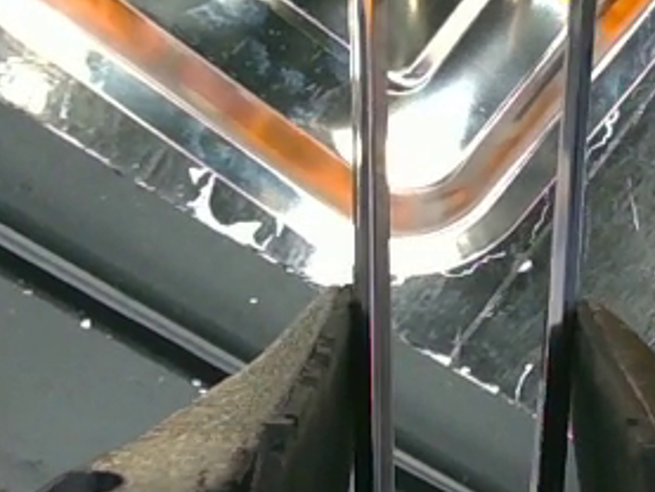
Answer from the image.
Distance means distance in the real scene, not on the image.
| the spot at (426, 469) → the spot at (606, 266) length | 3.4 inches |
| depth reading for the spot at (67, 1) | 9.2 inches |
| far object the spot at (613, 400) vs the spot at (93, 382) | The spot at (93, 382) |
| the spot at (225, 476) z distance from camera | 3.2 inches |
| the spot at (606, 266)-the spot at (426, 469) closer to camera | The spot at (606, 266) |
